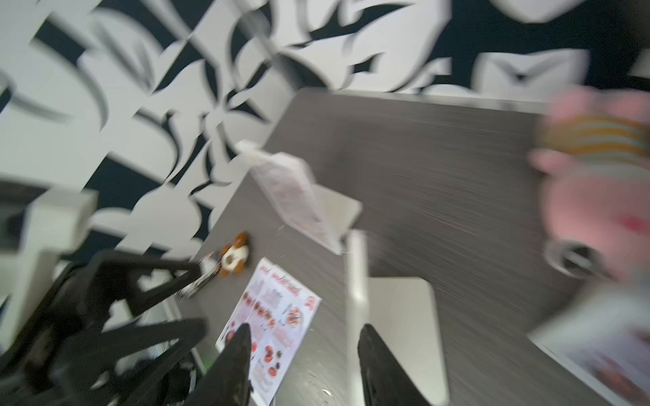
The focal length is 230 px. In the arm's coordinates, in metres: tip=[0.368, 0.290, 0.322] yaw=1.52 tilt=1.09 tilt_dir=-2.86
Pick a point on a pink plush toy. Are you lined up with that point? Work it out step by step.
Pink plush toy: pixel (576, 205)
Where the gripper would land if lowered vertically: (428, 346)
Gap right in the image ≈ 0.187 m
Gap up in the image ≈ 0.123 m
Image right, in the arm's axes = (cos(yaw), sin(yaw)) = (cos(1.52), sin(1.52)) = (0.051, 0.999)
Image up, in the arm's axes = (-sin(yaw), cos(yaw)) = (-0.999, 0.051)
Move = gap right × image right + gap up × image up = 0.187 × (0.051, 0.999) + 0.123 × (-0.999, 0.051) = (-0.113, 0.193) m
Target = tip + move = (0.368, 0.290) + (-0.113, 0.193) = (0.255, 0.483) m
Distance to move = √((-0.113)² + 0.193²) = 0.224 m
Lined up (within 0.02 m)? 0.224 ≥ 0.02, so no
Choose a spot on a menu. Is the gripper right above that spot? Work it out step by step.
Menu: pixel (276, 306)
Where the gripper would land if lowered vertically: (428, 346)
Gap right in the image ≈ -0.280 m
Gap up in the image ≈ 0.066 m
Image right, in the arm's axes = (cos(yaw), sin(yaw)) = (cos(1.52), sin(1.52)) = (0.051, 0.999)
Image up, in the arm's axes = (-sin(yaw), cos(yaw)) = (-0.999, 0.051)
Move = gap right × image right + gap up × image up = -0.280 × (0.051, 0.999) + 0.066 × (-0.999, 0.051) = (-0.080, -0.276) m
Target = tip + move = (0.368, 0.290) + (-0.080, -0.276) = (0.288, 0.014) m
Distance to move = √((-0.080)² + (-0.276)²) = 0.287 m
Lined up (within 0.02 m)? 0.287 ≥ 0.02, so no
